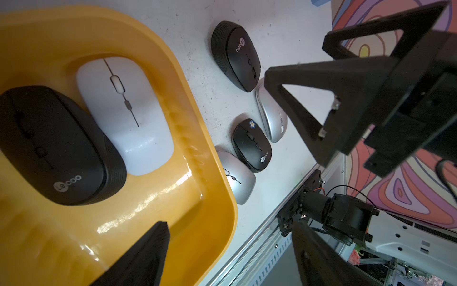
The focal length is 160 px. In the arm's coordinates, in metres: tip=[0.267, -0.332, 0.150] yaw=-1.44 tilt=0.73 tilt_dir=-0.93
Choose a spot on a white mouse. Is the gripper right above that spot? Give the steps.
White mouse: pixel (126, 116)
Where the gripper would land: (163, 171)
Offset right in the image ≈ -0.038 m
Offset up in the image ≈ 0.064 m
Image right, in the arm's axes = (cos(yaw), sin(yaw)) = (cos(-1.44), sin(-1.44)) = (0.130, -0.991)
Image up, in the arm's axes = (-sin(yaw), cos(yaw)) = (0.991, 0.130)
Move = offset right · image right + offset up · image up = -0.038 · (0.130, -0.991) + 0.064 · (0.991, 0.130) = (0.058, 0.046) m
New position = tip + move = (0.267, -0.332) + (0.058, 0.046) = (0.325, -0.286) m
Length of the move = √(0.058² + 0.046²) = 0.074 m
Lined up (within 0.02 m)? 0.074 ≥ 0.02, so no
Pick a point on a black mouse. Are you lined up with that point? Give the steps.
Black mouse: pixel (57, 145)
Where the gripper would land: (163, 171)
Offset right in the image ≈ -0.084 m
Offset up in the image ≈ 0.044 m
Image right, in the arm's axes = (cos(yaw), sin(yaw)) = (cos(-1.44), sin(-1.44)) = (0.130, -0.991)
Image up, in the arm's axes = (-sin(yaw), cos(yaw)) = (0.991, 0.130)
Move = offset right · image right + offset up · image up = -0.084 · (0.130, -0.991) + 0.044 · (0.991, 0.130) = (0.033, 0.089) m
New position = tip + move = (0.267, -0.332) + (0.033, 0.089) = (0.300, -0.243) m
Length of the move = √(0.033² + 0.089²) = 0.095 m
Lined up (within 0.02 m)? 0.095 ≥ 0.02, so no
